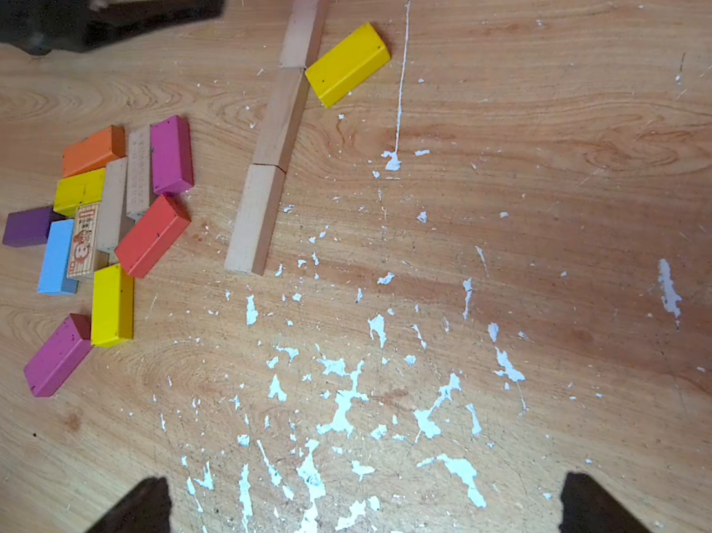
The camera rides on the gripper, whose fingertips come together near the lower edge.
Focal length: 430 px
Before grasping the yellow block, what lateral and vertical alignment move is needed?

0.017 m left, then 0.061 m up.

Moving forward 0.1 m along where it's aimed, does the hand stay short of the yellow block?

Yep.

